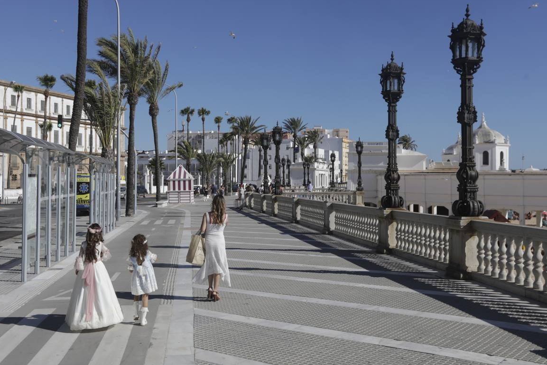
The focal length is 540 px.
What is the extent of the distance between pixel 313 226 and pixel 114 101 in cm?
1602

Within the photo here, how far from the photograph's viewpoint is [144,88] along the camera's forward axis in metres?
42.9

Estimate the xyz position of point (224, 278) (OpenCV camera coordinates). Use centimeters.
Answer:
(-80, 156, 873)

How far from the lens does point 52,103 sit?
7672cm

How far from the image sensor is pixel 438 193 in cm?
4788

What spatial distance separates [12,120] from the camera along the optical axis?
70281 mm

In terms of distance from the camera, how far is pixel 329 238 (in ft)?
60.2

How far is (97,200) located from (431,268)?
39.9 ft

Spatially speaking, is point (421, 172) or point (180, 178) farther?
point (421, 172)

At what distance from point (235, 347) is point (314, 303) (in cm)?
251

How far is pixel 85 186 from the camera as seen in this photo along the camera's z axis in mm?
32452

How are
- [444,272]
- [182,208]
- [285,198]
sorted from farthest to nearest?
[182,208] > [285,198] > [444,272]

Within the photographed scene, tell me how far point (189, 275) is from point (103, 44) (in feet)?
91.3

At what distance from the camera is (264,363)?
18.6 ft

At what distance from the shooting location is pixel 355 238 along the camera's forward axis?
16.8 meters

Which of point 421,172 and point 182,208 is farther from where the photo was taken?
point 421,172

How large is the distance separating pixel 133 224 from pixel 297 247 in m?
12.5

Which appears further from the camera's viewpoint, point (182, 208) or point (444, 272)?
point (182, 208)

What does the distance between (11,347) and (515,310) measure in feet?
22.2

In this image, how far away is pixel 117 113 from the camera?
105ft

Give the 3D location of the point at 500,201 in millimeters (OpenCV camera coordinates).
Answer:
(17944, 1460, 42851)

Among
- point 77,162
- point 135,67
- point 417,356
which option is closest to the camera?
point 417,356

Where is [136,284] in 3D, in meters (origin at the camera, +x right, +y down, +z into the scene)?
(-1.88, 1.41, 7.38)
